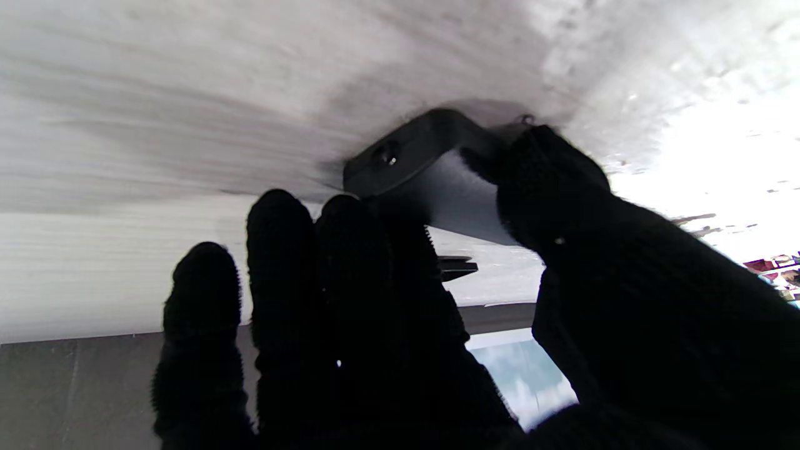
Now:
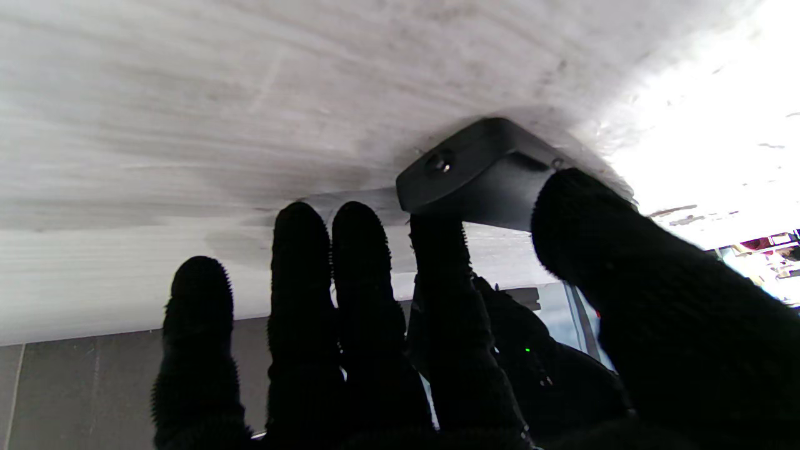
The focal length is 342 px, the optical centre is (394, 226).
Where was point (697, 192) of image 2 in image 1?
[715, 198]
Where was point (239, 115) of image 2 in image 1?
[175, 49]
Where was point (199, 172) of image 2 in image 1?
[140, 134]
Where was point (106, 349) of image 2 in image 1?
[85, 353]
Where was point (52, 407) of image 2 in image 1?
[24, 414]
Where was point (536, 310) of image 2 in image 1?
hidden
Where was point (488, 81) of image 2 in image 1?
[495, 18]
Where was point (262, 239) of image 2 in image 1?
[235, 231]
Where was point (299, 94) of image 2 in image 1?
[249, 19]
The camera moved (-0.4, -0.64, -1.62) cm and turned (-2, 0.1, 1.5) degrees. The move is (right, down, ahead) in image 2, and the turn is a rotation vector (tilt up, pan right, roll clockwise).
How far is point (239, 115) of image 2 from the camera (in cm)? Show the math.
Match in image 1: (175, 49)
Lens distortion: small
With the camera's turn undone = (175, 49) rotated by (2, -0.1, -1.5) degrees = (165, 39)
Disparity in y = 39 − 115 = -76 px
Pixels from centre = 39 − 226 = -187 px
Depth = (focal length × move down − pixels from centre × move ahead) / disparity = (342 × (-0.64) − (-187) × (-1.62)) / (-76) = (-218.88 − 302.94) / (-76) = -521.82 / (-76) = 6.9 cm
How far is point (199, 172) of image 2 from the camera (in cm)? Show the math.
Match in image 1: (140, 134)
Lens distortion: small
With the camera's turn undone = (140, 134) rotated by (2, -0.1, -1.5) degrees = (134, 128)
Disparity in x = 134 − 199 = -65 px
Pixels from centre = 134 − 394 = -260 px
Depth = (focal length × move right − pixels from centre × move ahead) / disparity = (342 × (-0.4) − (-260) × (-1.62)) / (-65) = (-136.8 − 421.2) / (-65) = -558 / (-65) = 8.6 cm
